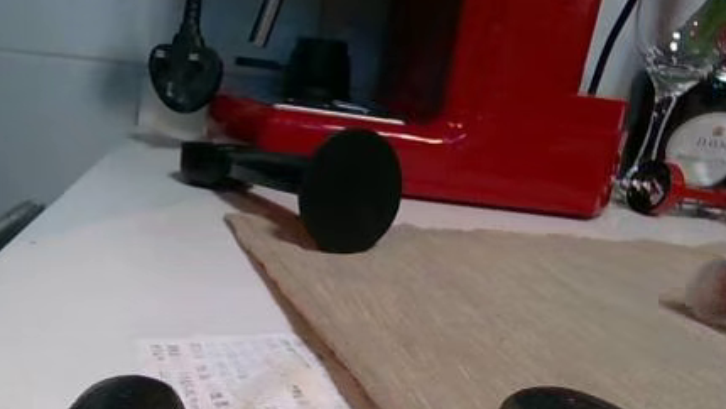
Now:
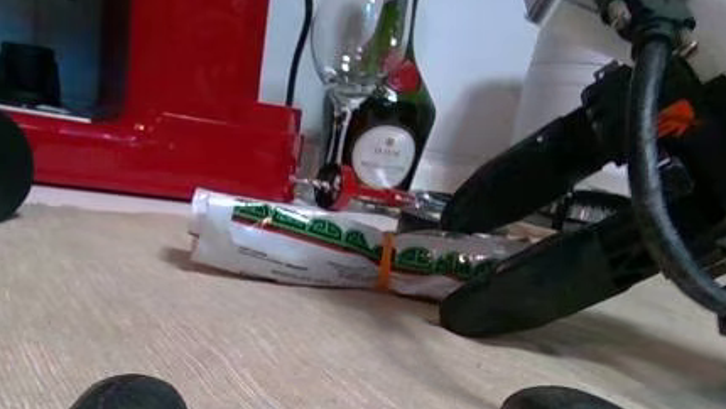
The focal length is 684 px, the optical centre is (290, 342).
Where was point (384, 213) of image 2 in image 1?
[710, 217]
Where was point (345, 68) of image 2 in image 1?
[673, 47]
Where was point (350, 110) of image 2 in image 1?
[676, 96]
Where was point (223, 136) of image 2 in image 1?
[548, 136]
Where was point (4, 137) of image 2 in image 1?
[380, 164]
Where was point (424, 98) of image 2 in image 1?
out of view
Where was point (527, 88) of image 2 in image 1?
out of view
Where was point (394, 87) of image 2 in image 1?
out of view
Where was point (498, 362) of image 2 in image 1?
out of view
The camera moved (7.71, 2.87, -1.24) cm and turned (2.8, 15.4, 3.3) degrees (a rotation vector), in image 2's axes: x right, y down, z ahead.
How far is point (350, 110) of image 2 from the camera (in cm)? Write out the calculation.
Same point in image 1: (676, 96)
Lens distortion: small
Without the rotation = (676, 96) rotated by (-2.8, -15.4, -3.3) degrees = (446, 141)
Shift in x = 446 - 350 = 96 px
Pixels from centre = 446 - 290 = 156 px
Depth = (focal length * move right - pixels from centre * move ahead) / shift = (684 * 7.71 - 156 * (-1.24)) / 96 = (5273.64 - (-193.44)) / 96 = 5467.08 / 96 = 56.9 cm
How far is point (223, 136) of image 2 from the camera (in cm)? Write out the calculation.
Same point in image 1: (548, 136)
Lens distortion: small
Without the rotation = (548, 136) rotated by (-2.8, -15.4, -3.3) degrees = (341, 175)
Shift in x = 341 - 223 = 118 px
Pixels from centre = 341 - 290 = 51 px
Depth = (focal length * move right - pixels from centre * move ahead) / shift = (684 * 7.71 - 51 * (-1.24)) / 118 = (5273.64 - (-63.24)) / 118 = 5336.88 / 118 = 45.2 cm
